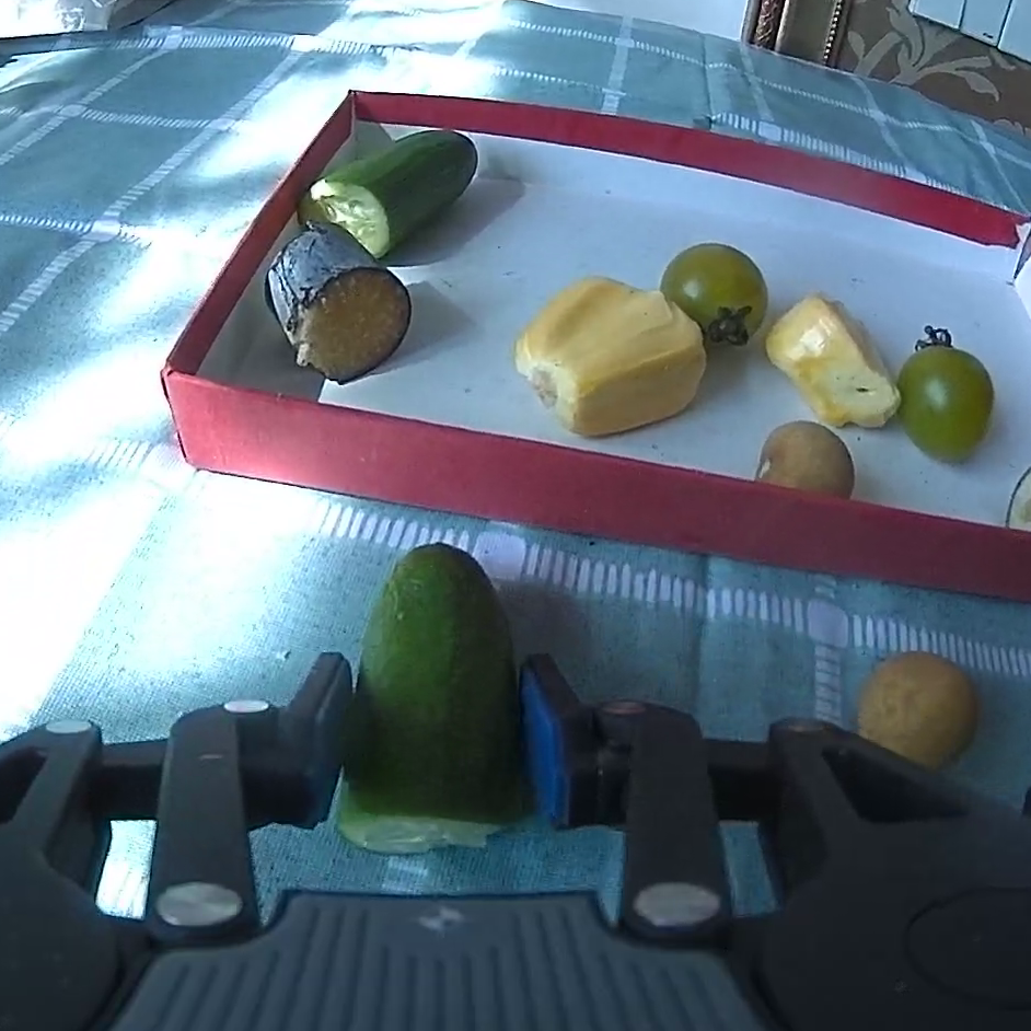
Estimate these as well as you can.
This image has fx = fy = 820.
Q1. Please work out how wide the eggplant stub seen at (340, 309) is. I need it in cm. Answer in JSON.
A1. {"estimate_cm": 4.4}

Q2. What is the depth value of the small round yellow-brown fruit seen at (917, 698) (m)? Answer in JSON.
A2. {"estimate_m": 0.154}

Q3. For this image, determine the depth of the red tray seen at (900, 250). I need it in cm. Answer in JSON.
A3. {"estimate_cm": 30.6}

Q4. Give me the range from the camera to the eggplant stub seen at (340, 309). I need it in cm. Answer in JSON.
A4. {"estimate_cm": 22.1}

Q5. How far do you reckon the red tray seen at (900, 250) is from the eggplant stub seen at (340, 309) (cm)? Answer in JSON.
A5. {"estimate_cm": 25.0}

